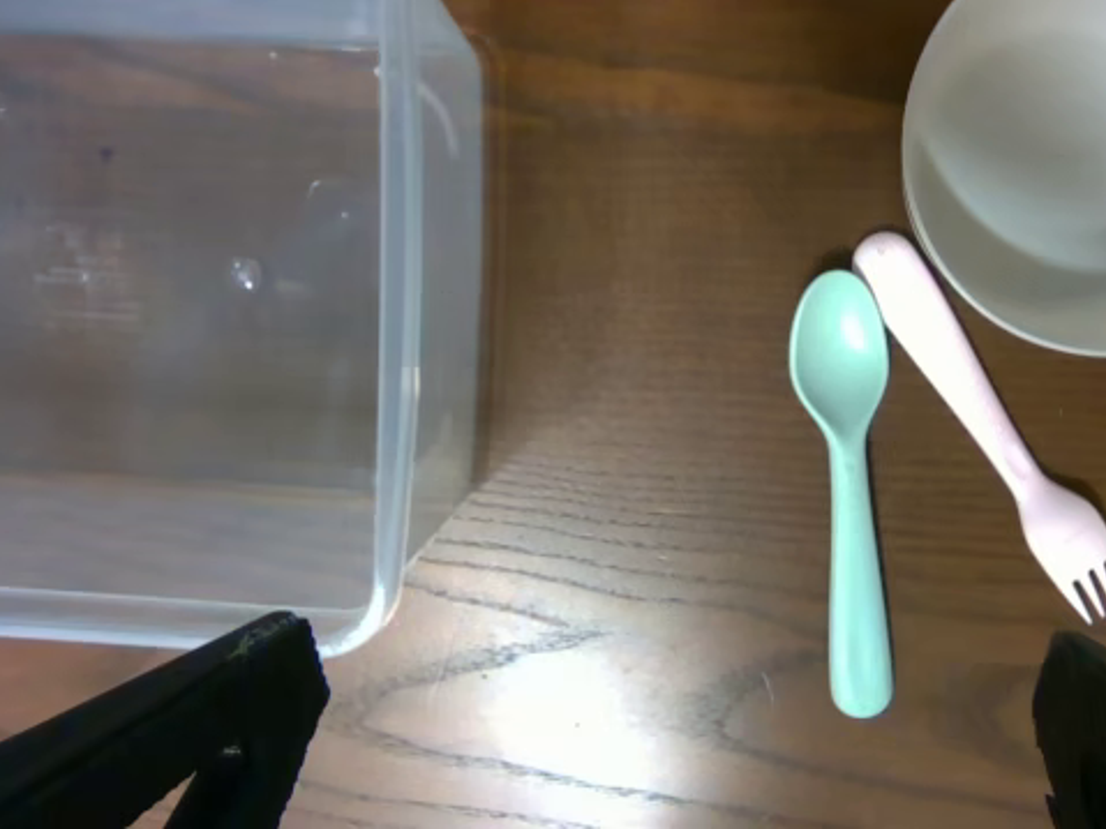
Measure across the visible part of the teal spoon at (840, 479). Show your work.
True size ≈ 16.0 cm
Edges: (838, 271), (844, 712)
Size in pixels = √((844 − 838)² + (712 − 271)²) = 441 px
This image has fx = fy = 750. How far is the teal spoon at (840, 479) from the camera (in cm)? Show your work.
Depth = focal length × true size ÷ size in pixels = 750 × 16.0 ÷ 441 = 27.2 cm
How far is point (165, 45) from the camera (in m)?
0.26
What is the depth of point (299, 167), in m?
0.26
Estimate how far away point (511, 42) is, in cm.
25.5
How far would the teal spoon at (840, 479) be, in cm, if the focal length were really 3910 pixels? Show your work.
Depth = focal length × true size ÷ size in pixels = 3910 × 16.0 ÷ 441 = 141.9 cm
